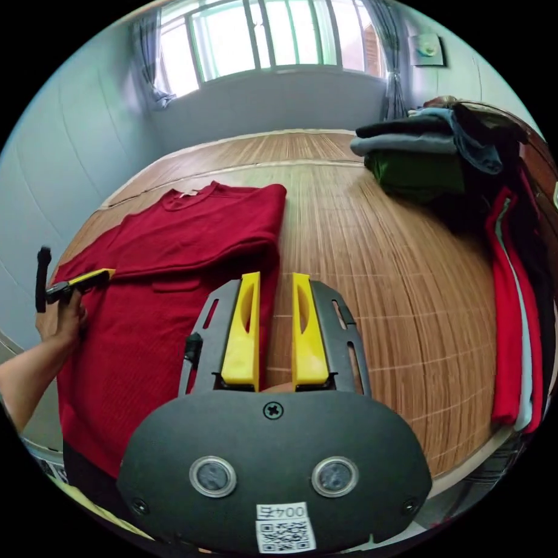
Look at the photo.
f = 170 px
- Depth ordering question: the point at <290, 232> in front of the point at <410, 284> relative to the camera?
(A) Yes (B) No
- (B) No
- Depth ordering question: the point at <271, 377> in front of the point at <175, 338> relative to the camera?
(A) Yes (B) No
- (A) Yes
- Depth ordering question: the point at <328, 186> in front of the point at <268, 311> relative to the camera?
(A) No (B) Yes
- (A) No
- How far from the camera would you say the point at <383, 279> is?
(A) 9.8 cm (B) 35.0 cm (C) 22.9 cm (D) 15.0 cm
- (C) 22.9 cm
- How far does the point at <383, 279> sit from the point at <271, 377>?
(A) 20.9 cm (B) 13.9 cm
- (A) 20.9 cm
